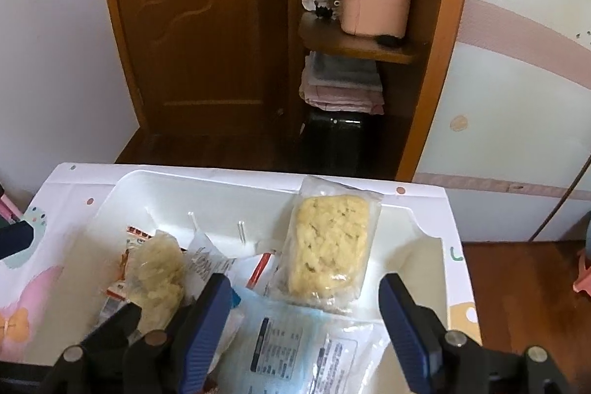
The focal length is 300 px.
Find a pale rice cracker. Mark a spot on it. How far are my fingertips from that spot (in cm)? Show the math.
Where the fingertips would meet: at (306, 283), depth ≈ 12.9 cm
Pale rice cracker: at (328, 250), depth ≈ 21.6 cm
Ahead = object depth − fingertip depth = 21.6 − 12.9 = 8.7 cm
Right of the fingertips ≈ 1.7 cm
Down from the fingertips ≈ 0.0 cm
Distance = √(ahead² + right² + down²) = √(8.7² + 1.7² + 0.0²) = 8.9 cm
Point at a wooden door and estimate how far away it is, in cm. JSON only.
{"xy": [205, 10], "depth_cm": 106.1}
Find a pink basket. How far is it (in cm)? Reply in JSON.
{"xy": [375, 10], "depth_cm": 64.9}
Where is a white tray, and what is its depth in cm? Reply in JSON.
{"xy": [127, 186], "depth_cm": 27.6}
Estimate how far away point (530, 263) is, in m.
1.06
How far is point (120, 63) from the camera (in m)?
1.20
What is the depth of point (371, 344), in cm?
19.8
